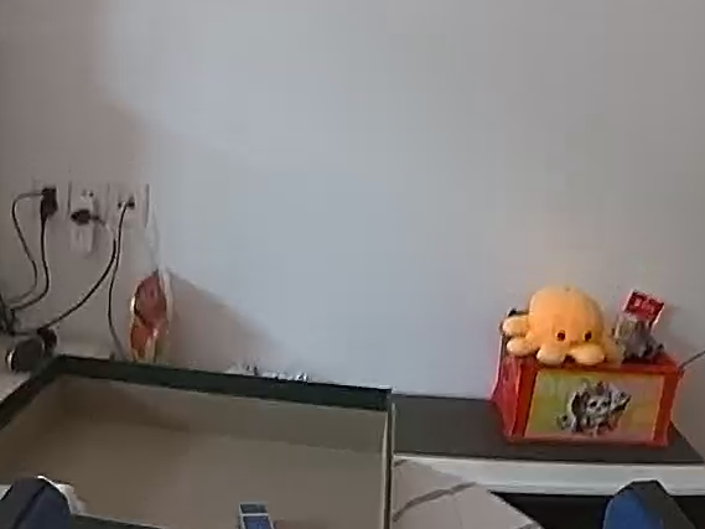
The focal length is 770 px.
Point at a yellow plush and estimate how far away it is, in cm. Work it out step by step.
Location: (564, 325)
Endpoints: (502, 326), (605, 326)
Apparent size = 605 - 502 = 103 px
True size ≈ 19.1 cm
Depth = focal length · true size / apparent size = 770 · 19.1 / 103 = 142.8 cm
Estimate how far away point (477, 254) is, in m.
1.495
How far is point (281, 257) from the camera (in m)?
1.510
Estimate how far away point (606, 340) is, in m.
1.341
